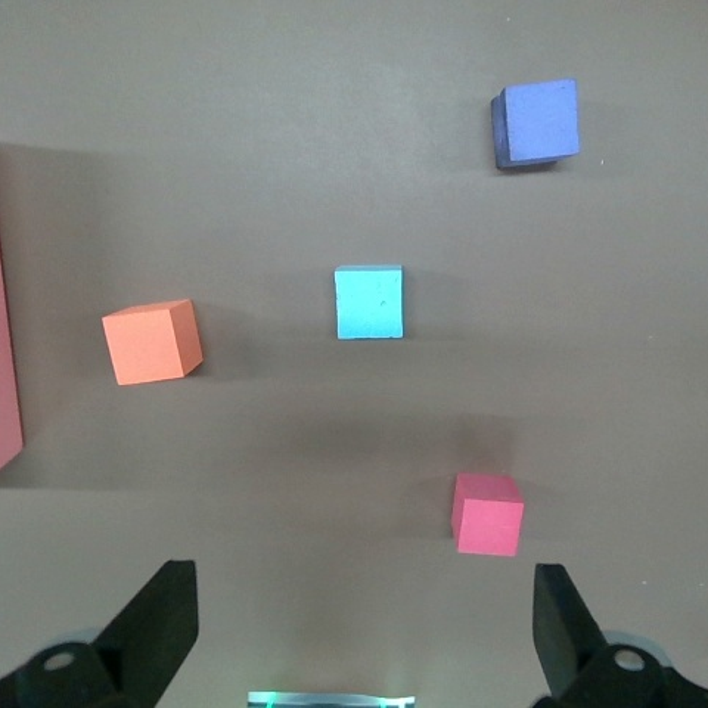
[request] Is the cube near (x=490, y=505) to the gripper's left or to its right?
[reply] Right
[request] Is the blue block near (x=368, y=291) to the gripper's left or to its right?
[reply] Left
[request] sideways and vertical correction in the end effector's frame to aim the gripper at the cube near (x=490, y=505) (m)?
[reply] Right 0.092 m and down 0.110 m
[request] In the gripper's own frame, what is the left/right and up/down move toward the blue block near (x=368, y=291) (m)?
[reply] Left 0.022 m and up 0.092 m
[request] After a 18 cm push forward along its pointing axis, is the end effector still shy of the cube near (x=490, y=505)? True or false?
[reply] True
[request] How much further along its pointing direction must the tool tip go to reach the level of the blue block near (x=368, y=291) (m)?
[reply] 0.338 m
